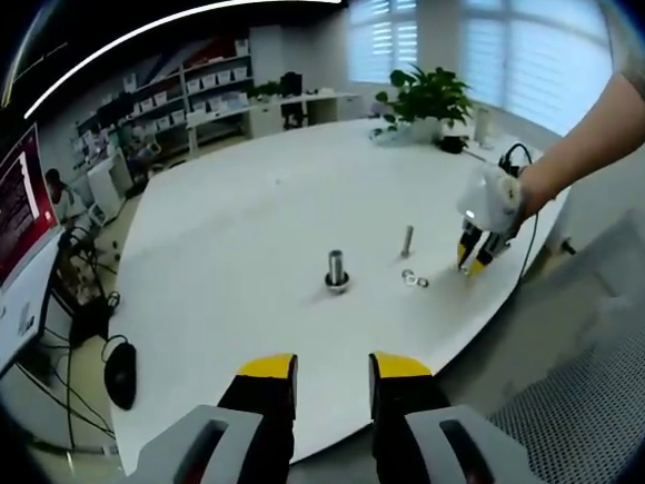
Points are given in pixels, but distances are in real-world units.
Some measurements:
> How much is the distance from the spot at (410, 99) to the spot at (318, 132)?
around 47.0 centimeters
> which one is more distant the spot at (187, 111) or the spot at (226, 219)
the spot at (187, 111)
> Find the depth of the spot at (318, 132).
around 106.3 centimeters
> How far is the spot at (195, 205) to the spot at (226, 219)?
around 16.9 centimeters
